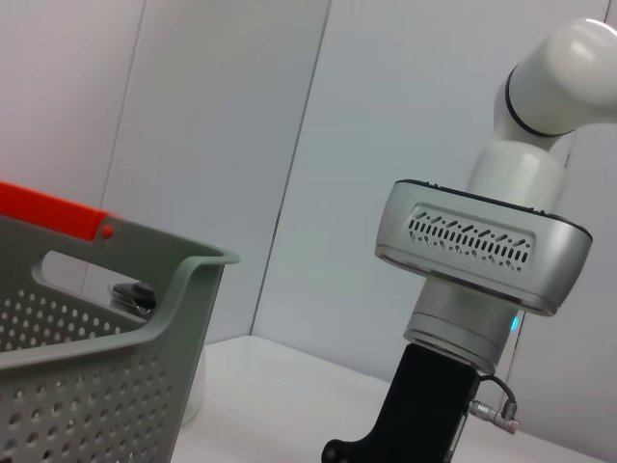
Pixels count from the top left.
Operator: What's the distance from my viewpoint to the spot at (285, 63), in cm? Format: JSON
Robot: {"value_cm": 84.1}
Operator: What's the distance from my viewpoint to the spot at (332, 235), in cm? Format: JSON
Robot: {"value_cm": 90.6}
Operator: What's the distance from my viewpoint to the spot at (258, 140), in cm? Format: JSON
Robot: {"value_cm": 82.6}
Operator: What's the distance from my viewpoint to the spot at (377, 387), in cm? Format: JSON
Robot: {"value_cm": 82.6}
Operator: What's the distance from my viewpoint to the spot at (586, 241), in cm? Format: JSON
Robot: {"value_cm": 36.3}
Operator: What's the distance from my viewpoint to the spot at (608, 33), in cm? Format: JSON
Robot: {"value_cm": 41.2}
